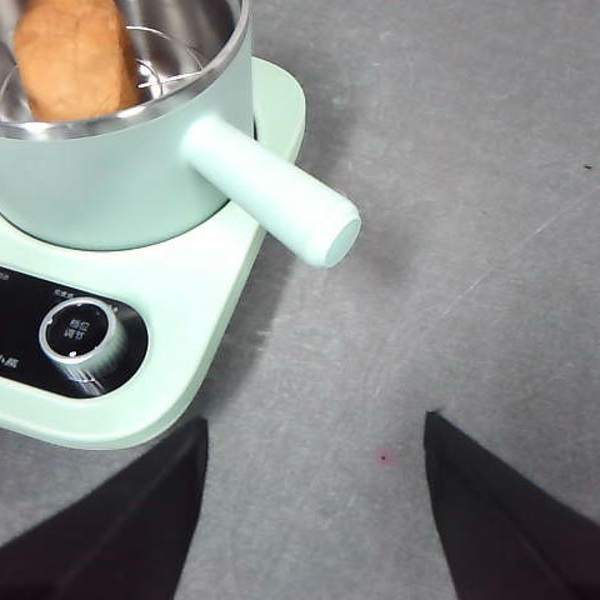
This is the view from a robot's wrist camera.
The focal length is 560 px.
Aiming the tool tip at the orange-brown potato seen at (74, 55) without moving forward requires 10.4cm left and 8.1cm up.
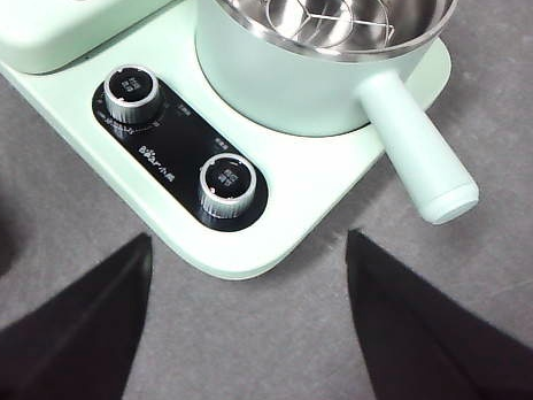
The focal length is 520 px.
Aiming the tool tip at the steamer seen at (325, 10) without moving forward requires 5.5cm right and 1.5cm up.
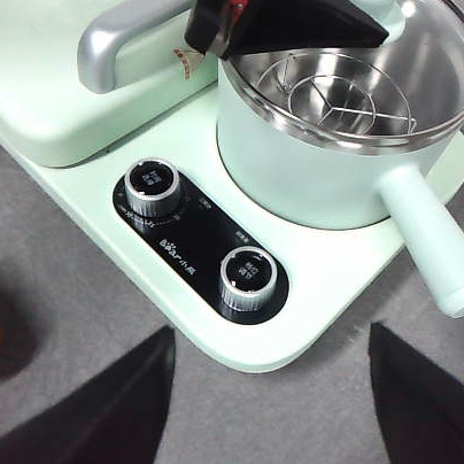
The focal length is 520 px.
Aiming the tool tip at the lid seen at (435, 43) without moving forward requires 10.1cm right and 5.7cm up.
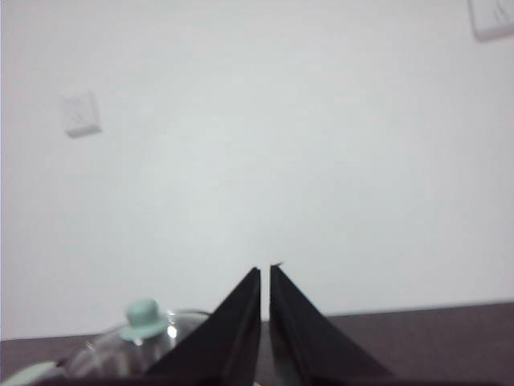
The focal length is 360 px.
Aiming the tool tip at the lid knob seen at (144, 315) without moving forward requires 11.9cm left and 17.4cm down.
